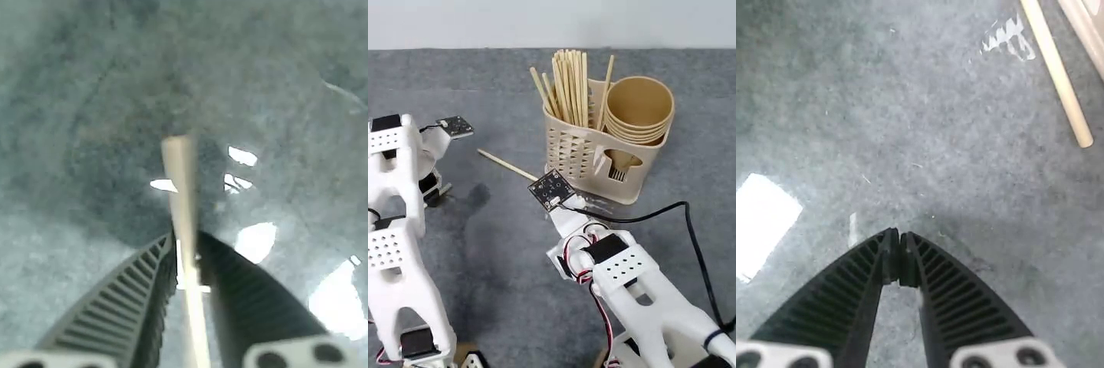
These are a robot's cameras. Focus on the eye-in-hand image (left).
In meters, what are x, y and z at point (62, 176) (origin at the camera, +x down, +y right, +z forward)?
(-0.002, -0.031, 0.093)

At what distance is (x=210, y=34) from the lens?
81 mm

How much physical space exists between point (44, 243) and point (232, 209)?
2.13 inches

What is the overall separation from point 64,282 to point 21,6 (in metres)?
0.075

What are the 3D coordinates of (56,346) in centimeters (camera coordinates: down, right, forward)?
(3.6, -2.8, 8.1)

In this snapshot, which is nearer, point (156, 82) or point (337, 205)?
point (156, 82)

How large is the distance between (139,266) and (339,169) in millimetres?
65

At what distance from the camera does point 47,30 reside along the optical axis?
77 mm

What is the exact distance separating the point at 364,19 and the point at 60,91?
7.3 centimetres

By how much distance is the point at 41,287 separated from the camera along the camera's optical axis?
11.0 cm

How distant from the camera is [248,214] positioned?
4.20 inches

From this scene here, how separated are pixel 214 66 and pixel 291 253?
67 millimetres

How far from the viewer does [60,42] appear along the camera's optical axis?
0.257 feet

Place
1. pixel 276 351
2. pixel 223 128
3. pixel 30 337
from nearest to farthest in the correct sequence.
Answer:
1. pixel 276 351
2. pixel 223 128
3. pixel 30 337

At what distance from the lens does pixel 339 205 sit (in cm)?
11.0

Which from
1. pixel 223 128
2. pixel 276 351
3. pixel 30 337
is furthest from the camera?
pixel 30 337

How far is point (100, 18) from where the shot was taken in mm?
77

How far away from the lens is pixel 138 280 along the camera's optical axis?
0.101m

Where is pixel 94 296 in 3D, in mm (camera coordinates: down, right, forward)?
(29, -23, 95)

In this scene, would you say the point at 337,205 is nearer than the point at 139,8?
No

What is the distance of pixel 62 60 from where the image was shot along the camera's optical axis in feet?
0.263

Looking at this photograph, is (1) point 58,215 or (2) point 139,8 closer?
(2) point 139,8

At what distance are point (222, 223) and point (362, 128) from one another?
4.8 centimetres
